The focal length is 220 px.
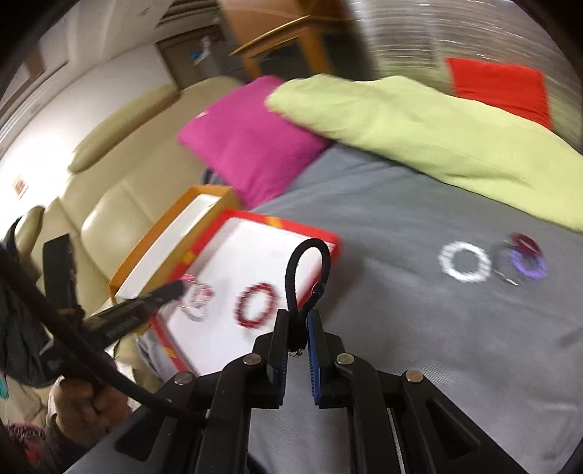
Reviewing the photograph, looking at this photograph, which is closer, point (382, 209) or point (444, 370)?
point (444, 370)

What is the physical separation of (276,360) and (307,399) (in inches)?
6.40

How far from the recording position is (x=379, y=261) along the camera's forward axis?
0.274m

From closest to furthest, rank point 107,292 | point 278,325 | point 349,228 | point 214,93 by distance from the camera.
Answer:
1. point 278,325
2. point 349,228
3. point 107,292
4. point 214,93

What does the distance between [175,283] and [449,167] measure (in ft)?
1.433

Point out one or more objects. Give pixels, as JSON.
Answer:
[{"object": "dark red bangle", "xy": [524, 241]}, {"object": "black cord bracelet", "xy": [310, 269]}, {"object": "purple bead bracelet", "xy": [528, 265]}, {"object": "white bead bracelet", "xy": [465, 261]}]

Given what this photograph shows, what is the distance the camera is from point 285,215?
396mm

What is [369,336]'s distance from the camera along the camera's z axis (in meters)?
0.218

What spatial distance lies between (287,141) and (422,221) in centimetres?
32.8

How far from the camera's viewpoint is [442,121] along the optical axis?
0.278m

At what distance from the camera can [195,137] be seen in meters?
0.484

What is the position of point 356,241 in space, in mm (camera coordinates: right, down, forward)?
(87, -21, 307)

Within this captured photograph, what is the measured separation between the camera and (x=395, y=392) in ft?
0.198

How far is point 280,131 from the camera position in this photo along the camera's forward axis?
444 millimetres

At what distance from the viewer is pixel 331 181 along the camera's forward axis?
16.38 inches

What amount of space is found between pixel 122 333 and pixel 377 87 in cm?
68.0

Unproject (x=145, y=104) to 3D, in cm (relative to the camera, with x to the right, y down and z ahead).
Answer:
(-52.6, -54.0, 52.1)

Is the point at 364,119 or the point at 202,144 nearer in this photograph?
the point at 364,119
